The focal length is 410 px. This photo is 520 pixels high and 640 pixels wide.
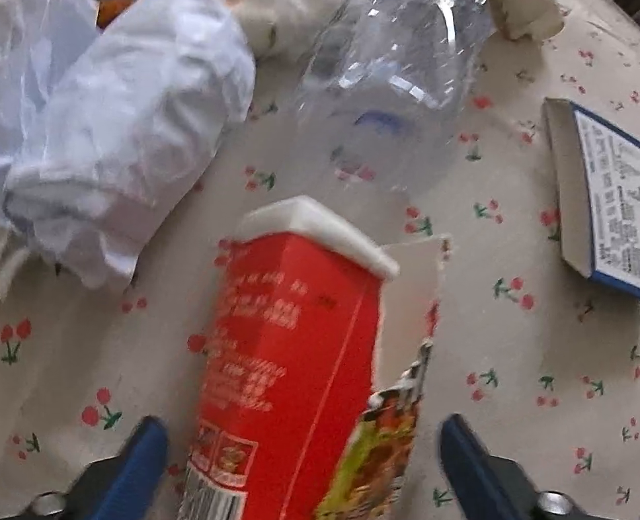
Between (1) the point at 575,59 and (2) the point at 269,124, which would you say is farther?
(1) the point at 575,59

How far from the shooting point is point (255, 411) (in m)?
0.08

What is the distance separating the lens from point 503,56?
0.19m

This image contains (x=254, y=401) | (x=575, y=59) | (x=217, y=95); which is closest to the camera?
(x=254, y=401)

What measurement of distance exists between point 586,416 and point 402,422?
0.328 feet

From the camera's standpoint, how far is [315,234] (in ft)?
0.31

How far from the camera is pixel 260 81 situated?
0.16 meters

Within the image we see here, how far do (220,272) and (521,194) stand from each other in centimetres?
12.6

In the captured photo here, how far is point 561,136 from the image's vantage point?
0.534ft

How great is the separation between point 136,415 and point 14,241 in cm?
7.1

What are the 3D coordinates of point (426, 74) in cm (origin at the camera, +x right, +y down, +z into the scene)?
(3.4, -6.0, 11.9)

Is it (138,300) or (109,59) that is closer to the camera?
(109,59)

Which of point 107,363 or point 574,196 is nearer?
point 107,363

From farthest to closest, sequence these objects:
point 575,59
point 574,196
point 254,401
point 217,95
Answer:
point 575,59, point 574,196, point 217,95, point 254,401

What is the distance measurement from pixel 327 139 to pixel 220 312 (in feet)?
0.23

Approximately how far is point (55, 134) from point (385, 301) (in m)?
0.09

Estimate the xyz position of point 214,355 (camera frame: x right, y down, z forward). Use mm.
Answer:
(-25, 23, 94)

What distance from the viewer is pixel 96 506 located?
0.06 meters

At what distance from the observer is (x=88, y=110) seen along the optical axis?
0.09 meters

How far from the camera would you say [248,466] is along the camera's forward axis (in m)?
0.08

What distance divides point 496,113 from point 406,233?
84 mm

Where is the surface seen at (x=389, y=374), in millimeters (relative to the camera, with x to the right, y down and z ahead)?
(17, 27, 93)

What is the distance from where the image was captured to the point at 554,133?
17.0 centimetres
